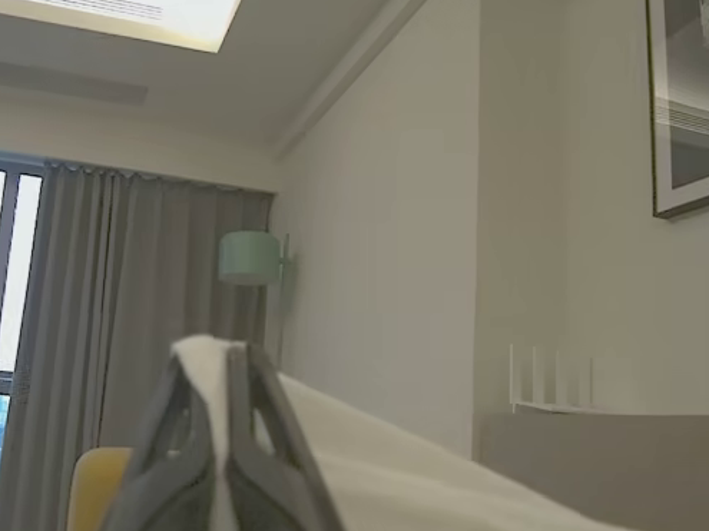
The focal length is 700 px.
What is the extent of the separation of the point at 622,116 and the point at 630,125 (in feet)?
0.142

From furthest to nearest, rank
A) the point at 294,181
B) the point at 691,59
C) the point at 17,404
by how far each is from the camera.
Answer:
the point at 294,181, the point at 17,404, the point at 691,59

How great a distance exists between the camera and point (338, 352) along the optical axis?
8.879ft

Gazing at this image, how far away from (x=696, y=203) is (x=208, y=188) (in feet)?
8.336

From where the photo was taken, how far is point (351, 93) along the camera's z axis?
2962 mm

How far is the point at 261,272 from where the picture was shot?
10.359 ft

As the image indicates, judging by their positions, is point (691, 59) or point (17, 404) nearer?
point (691, 59)

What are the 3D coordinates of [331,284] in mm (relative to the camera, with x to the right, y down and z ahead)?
(-97, 76, 2867)

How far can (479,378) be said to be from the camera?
186.3cm

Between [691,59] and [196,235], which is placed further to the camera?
[196,235]

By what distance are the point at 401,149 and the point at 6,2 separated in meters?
1.667

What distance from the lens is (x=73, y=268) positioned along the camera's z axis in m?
3.321

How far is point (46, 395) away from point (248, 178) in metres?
1.536

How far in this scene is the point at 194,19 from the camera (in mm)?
2918

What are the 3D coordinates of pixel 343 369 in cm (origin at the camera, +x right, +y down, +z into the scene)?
(-4.5, 39.0, 262.8)

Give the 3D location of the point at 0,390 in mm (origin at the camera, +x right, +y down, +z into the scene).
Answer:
(-1722, 609, 3161)

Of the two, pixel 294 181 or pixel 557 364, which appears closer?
pixel 557 364

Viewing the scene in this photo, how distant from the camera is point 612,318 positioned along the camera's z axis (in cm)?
186.7

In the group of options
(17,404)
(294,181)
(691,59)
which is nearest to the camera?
(691,59)

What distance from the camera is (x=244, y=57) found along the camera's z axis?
3.029 m

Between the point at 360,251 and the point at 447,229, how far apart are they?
2.032 ft

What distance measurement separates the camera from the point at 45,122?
10.987ft

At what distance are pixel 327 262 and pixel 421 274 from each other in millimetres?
825
